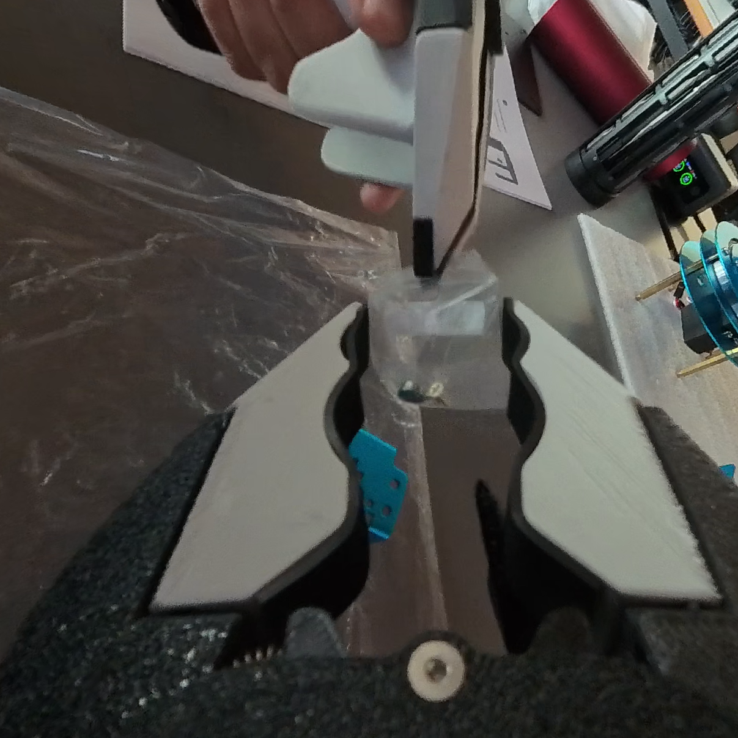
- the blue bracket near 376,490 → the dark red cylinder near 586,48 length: 0.492 metres.
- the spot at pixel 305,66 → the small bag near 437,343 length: 0.098 metres.
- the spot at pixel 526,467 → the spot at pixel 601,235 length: 0.373 metres.
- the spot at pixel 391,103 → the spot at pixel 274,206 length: 0.104 metres.
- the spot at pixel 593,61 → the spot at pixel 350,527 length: 0.546 metres.
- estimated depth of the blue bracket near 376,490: 0.176 metres.
